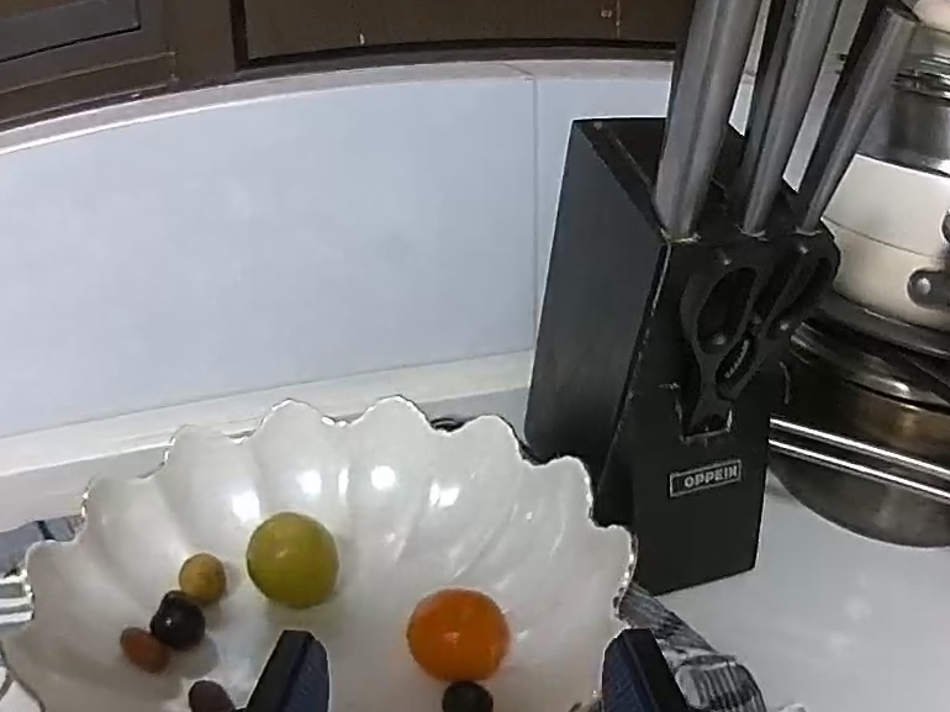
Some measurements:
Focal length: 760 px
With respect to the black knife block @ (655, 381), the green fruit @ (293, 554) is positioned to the left in the frame.
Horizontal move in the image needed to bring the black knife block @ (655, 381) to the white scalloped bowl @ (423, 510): left.
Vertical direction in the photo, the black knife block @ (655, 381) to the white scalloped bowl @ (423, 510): down.
